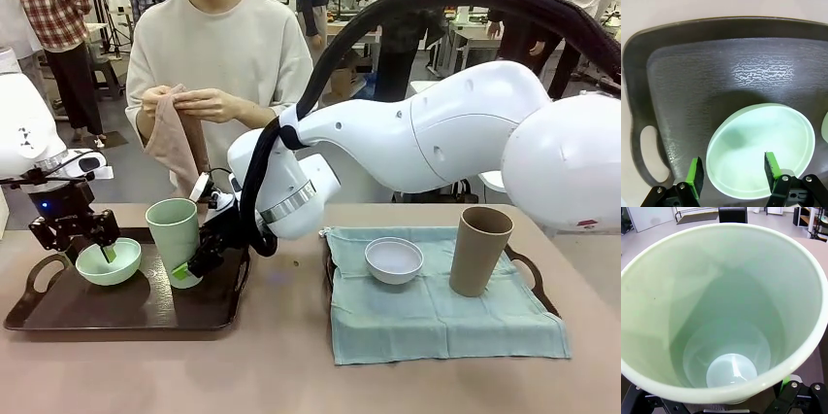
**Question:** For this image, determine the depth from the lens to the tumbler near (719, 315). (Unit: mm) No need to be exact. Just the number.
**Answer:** 149

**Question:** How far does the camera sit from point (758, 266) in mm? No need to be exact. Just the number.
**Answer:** 113

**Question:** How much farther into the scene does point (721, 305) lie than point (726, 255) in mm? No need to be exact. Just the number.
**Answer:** 26

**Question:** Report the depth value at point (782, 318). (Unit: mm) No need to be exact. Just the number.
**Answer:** 111

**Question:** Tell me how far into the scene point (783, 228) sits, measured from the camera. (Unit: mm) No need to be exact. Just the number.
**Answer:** 2419

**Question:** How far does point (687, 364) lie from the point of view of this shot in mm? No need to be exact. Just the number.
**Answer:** 141

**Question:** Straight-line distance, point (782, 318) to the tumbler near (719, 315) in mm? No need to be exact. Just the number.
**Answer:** 61

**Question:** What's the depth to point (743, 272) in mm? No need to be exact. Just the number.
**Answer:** 122

